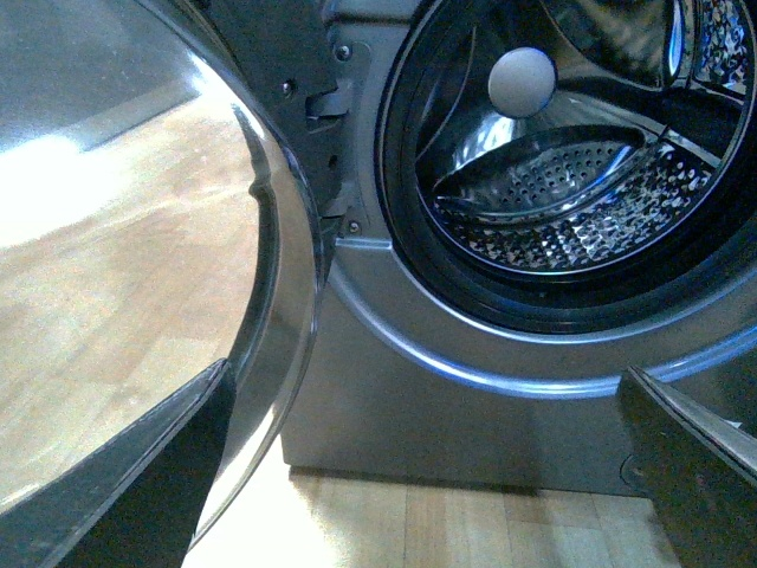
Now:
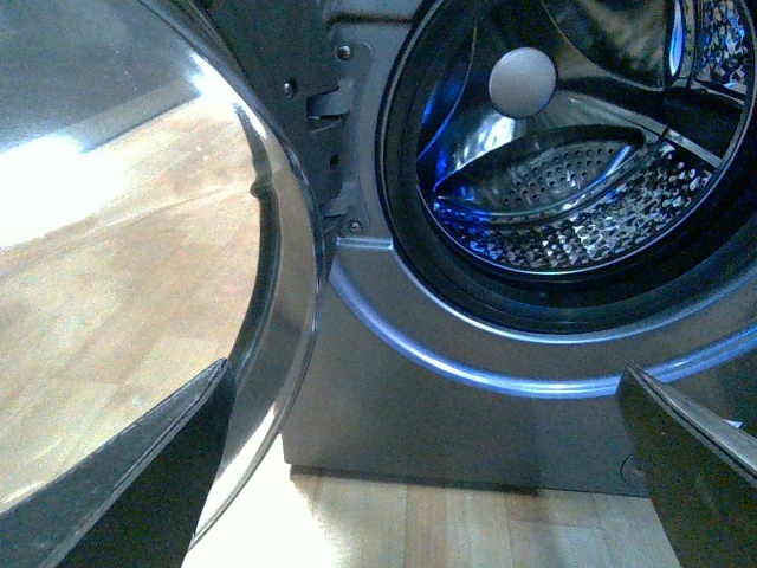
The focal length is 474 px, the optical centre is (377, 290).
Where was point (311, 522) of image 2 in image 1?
[310, 523]
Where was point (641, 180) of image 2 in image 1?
[641, 180]
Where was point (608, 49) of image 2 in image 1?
[607, 49]
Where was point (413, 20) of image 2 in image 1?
[412, 20]
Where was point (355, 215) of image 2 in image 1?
[354, 216]
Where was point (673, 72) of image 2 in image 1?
[672, 72]
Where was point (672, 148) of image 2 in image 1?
[671, 148]
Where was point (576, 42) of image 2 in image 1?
[575, 42]
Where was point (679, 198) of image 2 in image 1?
[678, 198]
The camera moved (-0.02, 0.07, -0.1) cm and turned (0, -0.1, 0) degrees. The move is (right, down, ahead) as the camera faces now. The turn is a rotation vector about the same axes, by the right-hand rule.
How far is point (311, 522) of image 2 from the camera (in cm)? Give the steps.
Match in image 1: (310, 523)
Lens distortion: small
Without the rotation = (310, 523) rotated by (0, 0.1, 0) degrees = (311, 523)
Disparity in y = 523 - 522 = 1 px, too small to triangulate
Depth by eye ≈ 62.3 cm
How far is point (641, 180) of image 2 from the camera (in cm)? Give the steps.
Match in image 1: (641, 180)
Lens distortion: small
Without the rotation = (641, 180) rotated by (0, 0.1, 0) degrees = (642, 180)
Disparity in x = 642 - 641 = 1 px, too small to triangulate
Depth by eye ≈ 73.1 cm
